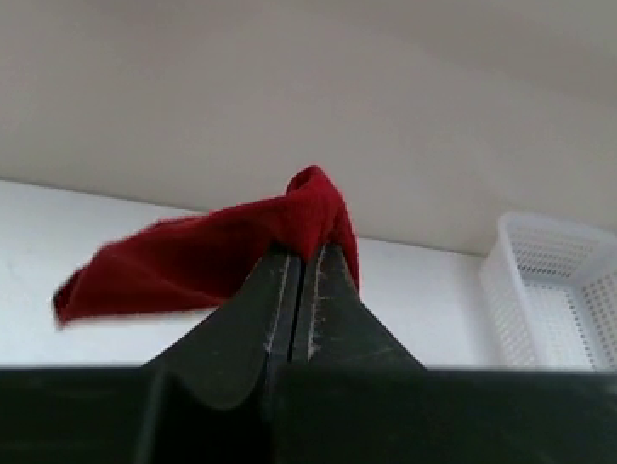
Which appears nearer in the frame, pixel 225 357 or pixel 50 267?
pixel 225 357

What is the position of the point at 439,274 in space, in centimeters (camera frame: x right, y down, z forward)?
(18.0, 5.8, 92.2)

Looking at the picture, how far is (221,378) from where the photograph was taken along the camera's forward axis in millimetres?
76

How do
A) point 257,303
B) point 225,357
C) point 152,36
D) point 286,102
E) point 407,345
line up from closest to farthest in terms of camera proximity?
point 225,357 < point 257,303 < point 152,36 < point 286,102 < point 407,345

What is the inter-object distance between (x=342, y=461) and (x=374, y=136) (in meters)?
0.721

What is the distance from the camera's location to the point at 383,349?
0.283 feet

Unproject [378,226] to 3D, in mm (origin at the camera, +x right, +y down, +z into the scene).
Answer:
(93, -8, 885)

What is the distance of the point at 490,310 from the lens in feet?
3.003

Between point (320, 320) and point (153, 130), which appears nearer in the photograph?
point (320, 320)

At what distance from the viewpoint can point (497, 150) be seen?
78.8cm

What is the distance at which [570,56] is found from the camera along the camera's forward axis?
2.218ft

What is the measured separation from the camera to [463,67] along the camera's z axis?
67.1cm

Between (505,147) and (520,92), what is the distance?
8.8 centimetres

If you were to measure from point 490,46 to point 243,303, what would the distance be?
611mm

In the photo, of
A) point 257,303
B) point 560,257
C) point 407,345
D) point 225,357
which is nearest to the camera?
point 225,357

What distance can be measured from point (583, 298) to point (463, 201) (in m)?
0.307

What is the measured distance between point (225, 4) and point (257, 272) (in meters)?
0.502

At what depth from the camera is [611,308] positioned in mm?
980

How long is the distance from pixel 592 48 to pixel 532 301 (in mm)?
425

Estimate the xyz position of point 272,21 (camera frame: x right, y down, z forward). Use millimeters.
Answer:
(-32, -192, 596)

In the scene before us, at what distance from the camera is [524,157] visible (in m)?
0.804

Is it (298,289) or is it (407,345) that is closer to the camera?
(298,289)

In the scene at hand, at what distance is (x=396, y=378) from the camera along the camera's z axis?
3.5cm
